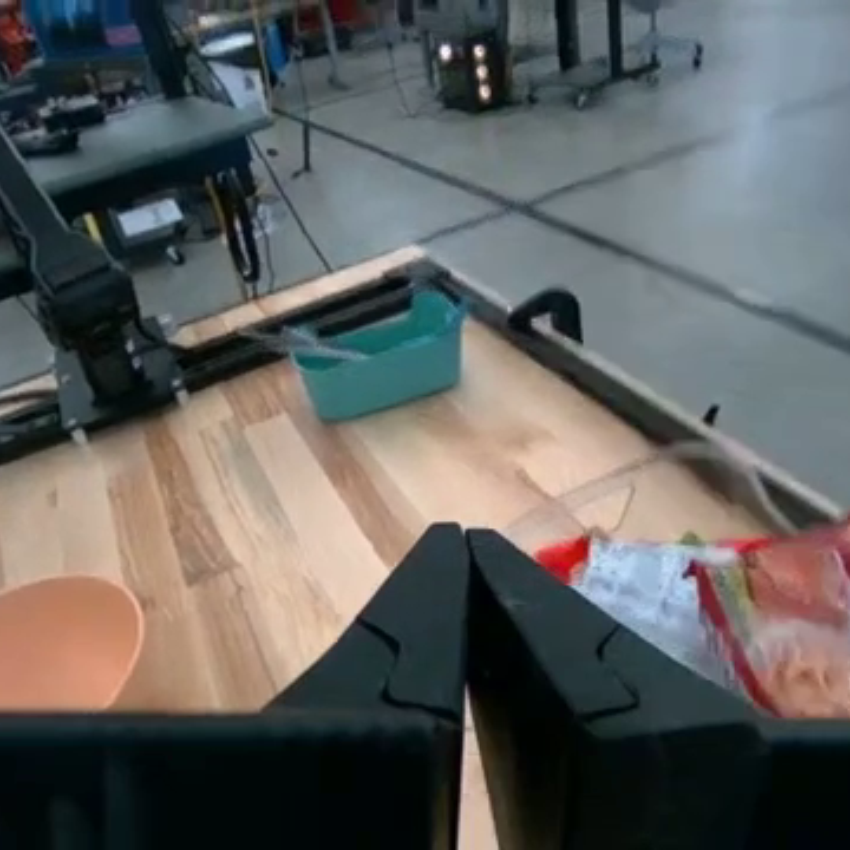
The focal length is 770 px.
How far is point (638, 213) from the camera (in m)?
3.19
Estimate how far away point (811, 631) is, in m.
0.28
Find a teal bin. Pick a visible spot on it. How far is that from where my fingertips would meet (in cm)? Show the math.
Where the fingertips would meet: at (470, 559), depth ≈ 10.9 cm
Teal bin: at (419, 364), depth ≈ 68.0 cm
Ahead = object depth − fingertip depth = 68.0 − 10.9 = 57.1 cm
Right of the fingertips ≈ 1.0 cm
Down from the fingertips ≈ -7.5 cm
Straight-line distance = √(ahead² + right² + down²) = √(57.1² + 1.0² + (-7.5)²) = 57.6 cm
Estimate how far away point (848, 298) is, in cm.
236.0
